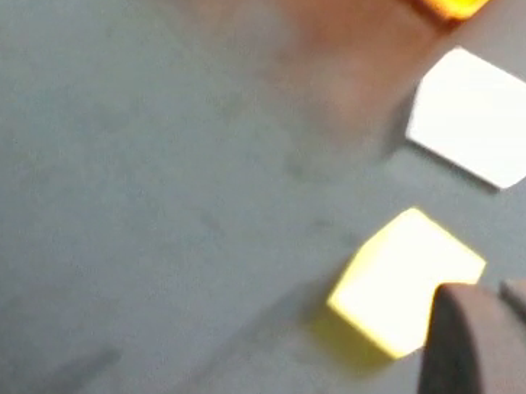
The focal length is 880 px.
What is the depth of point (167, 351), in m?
0.323
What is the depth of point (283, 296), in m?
0.352
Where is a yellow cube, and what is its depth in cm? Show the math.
Location: (399, 281)
Edge pixels: (359, 332), (447, 231)
Size in pixels = sqrt((447 - 359)**2 + (332 - 231)**2) = 134 px
Physical size ~ 5.3 cm
Depth = focal length * physical size / size in pixels = 880 * 5.3 / 134 = 34.8 cm
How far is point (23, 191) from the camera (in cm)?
34.2
